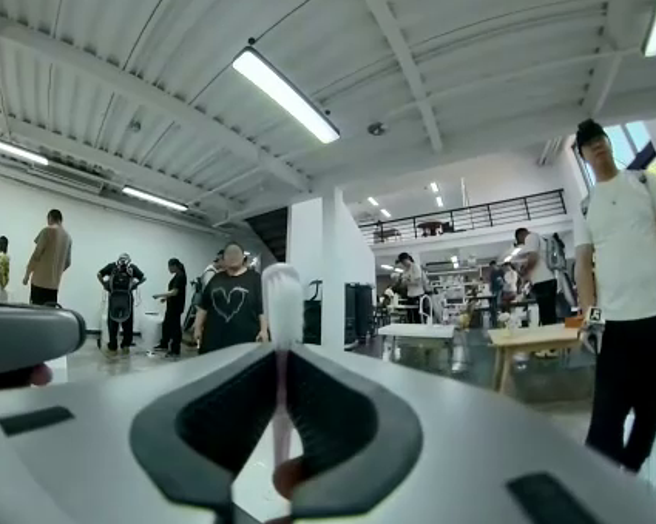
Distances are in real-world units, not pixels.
1. Between the spot at pixel [82, 168] and the spot at pixel [284, 154], what's the distance? Reply in plain English.
Estimated: 3.24m.
2. need distance the spot at pixel [264, 111] to the spot at pixel [328, 275]
Reply in plain English.
Straight line: 1.91m.
3. what depth is the spot at pixel [247, 235] at
Reply in plain English.
Depth: 4.01m.
4. Depth reading at the spot at pixel [82, 168]? Reply in plain English.
Estimated at 2.16m.
